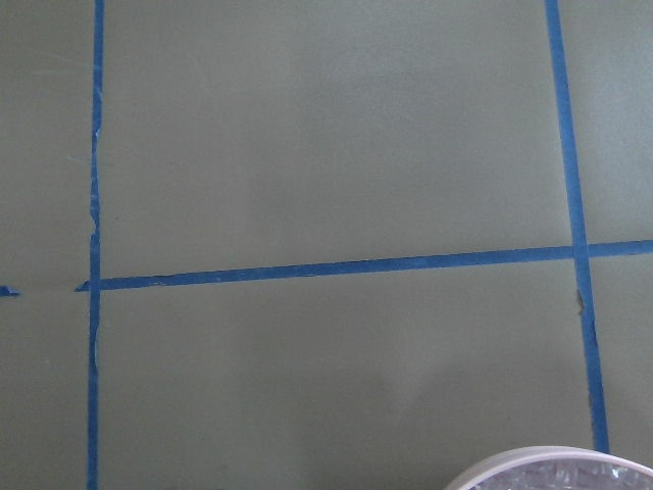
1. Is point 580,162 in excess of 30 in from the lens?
No.
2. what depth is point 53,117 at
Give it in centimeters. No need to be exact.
About 44 cm.
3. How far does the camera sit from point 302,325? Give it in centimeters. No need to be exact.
About 39 cm.
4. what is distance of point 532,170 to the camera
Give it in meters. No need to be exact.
About 0.37 m.
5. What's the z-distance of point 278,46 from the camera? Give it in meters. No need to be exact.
About 0.42 m.
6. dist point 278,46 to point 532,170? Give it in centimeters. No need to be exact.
About 24 cm.
